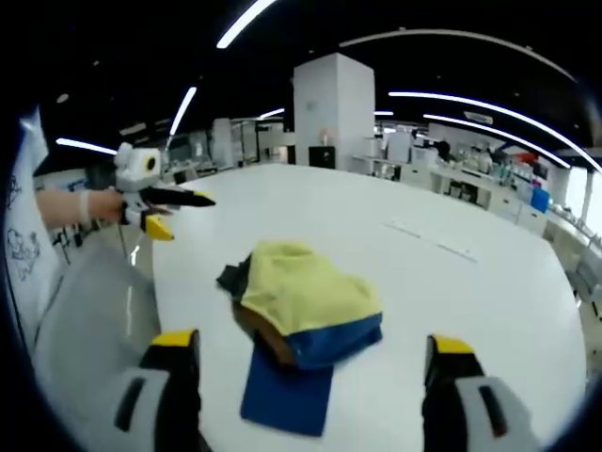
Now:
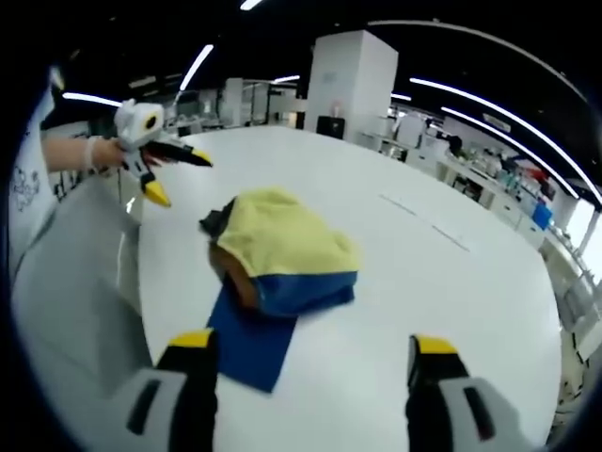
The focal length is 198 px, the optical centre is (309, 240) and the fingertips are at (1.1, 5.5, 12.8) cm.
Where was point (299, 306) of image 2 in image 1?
[333, 356]
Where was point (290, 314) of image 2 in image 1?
[326, 364]
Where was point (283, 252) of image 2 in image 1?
[309, 307]
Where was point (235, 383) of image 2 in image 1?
[283, 434]
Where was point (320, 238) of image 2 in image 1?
[340, 287]
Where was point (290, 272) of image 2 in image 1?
[320, 326]
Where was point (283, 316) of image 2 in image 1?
[320, 367]
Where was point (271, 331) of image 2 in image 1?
[310, 382]
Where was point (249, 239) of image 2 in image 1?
[273, 297]
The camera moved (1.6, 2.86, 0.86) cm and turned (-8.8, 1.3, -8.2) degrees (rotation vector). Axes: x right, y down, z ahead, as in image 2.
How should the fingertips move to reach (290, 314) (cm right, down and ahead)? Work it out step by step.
Match in image 1: (326, 364)
Lens distortion: too large to triangulate
Estimated depth ≈ 19.5 cm
Right of the camera ≈ -2.0 cm
Down from the camera ≈ 7.6 cm
Offset = (right, down, depth) - fingertips = (-2.0, 7.6, 19.5) - (1.1, 5.5, 12.8) = (-3.1, 2.1, 6.7) cm
If I closed now, would that point be between the fingertips? no
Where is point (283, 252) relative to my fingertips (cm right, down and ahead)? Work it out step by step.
Match in image 1: (309, 307)
Lens distortion: too large to triangulate
Estimated depth ≈ 21.9 cm
Right of the camera = (x - centre x) · depth / focal length = (283 - 309) · 21.9 / 198 = -2.9 cm
Down from the camera = (y - centre y) · depth / focal length = (252 - 240) · 21.9 / 198 = 1.3 cm
Offset = (right, down, depth) - fingertips = (-2.9, 1.3, 21.9) - (1.1, 5.5, 12.8) = (-4.0, -4.2, 9.1) cm
If I closed now, would that point be between the fingertips? no
